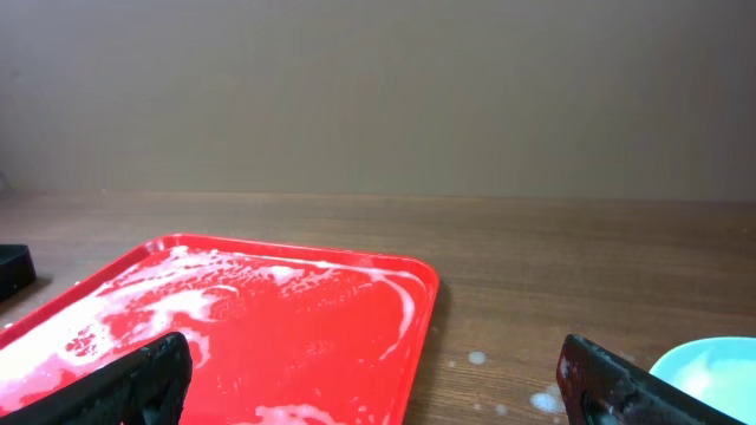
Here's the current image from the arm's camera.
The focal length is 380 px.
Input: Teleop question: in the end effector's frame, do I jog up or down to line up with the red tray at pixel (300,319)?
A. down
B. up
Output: A
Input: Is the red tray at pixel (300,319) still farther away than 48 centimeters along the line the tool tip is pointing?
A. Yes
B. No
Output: B
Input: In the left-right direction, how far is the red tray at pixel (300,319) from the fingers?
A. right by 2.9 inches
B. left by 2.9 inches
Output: B
